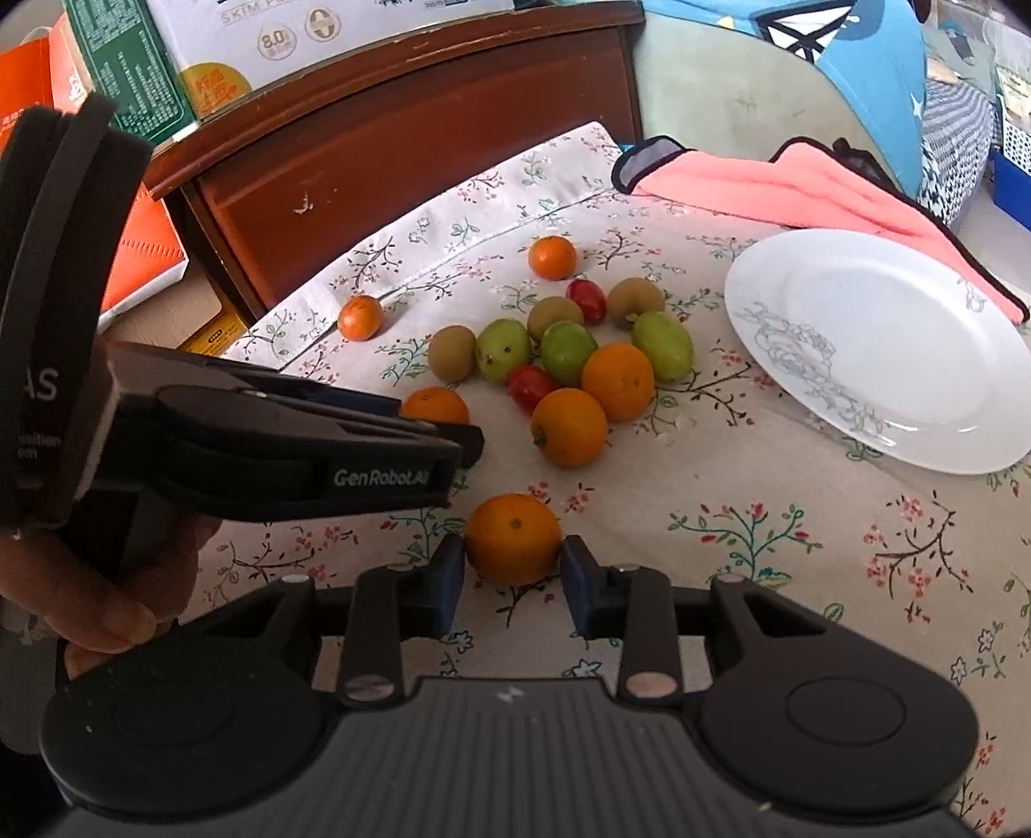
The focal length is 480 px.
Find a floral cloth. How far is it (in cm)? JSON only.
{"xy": [728, 478], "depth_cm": 17.4}
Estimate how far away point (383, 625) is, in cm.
7.2
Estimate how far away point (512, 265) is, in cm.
31.2
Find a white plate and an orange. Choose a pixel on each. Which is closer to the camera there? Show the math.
White plate: at (864, 327), depth ≈ 20.2 cm
Orange: at (513, 536), depth ≈ 13.3 cm
Depths: 13.3 < 20.2
Answer: orange
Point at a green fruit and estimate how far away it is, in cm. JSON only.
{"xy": [567, 344], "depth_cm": 21.3}
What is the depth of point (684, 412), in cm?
20.0
